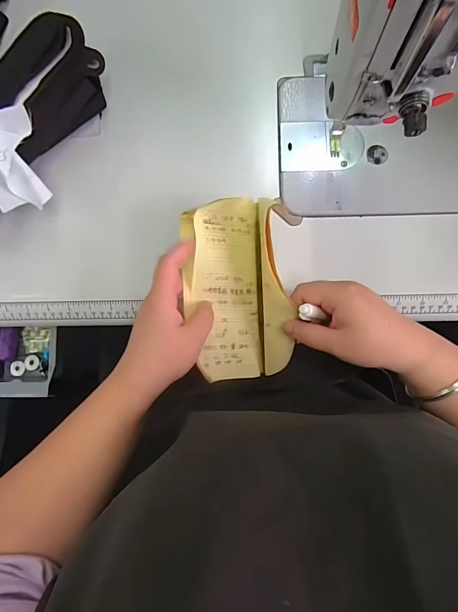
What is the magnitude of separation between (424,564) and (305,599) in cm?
6.1

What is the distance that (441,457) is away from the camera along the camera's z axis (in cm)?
21.4

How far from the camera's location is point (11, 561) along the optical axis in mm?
249

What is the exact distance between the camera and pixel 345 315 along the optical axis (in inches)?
12.01

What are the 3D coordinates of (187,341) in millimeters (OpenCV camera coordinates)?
(-37, 31, 313)

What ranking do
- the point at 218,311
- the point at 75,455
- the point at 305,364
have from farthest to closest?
1. the point at 305,364
2. the point at 218,311
3. the point at 75,455

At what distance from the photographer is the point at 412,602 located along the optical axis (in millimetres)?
165

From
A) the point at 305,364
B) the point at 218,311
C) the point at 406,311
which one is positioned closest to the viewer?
the point at 218,311

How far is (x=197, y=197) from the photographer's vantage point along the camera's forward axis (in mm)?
472

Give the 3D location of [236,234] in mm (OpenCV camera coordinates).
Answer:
(8, -73, 365)

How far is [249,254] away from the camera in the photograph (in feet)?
1.233

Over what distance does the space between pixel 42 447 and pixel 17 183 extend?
27.2 centimetres

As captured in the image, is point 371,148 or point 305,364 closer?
point 371,148

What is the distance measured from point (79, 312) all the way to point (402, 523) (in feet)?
1.235

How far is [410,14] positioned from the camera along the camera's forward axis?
0.228m

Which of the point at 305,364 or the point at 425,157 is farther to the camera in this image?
the point at 305,364

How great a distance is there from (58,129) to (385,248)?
0.404 meters

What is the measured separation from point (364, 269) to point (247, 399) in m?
0.214

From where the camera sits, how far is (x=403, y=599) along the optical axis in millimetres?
167

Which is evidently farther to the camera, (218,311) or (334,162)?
(334,162)

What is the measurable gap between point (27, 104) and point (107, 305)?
22.1 centimetres

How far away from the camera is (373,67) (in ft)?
0.886

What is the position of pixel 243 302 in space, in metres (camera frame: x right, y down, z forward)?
(0.015, -0.004, 0.371)
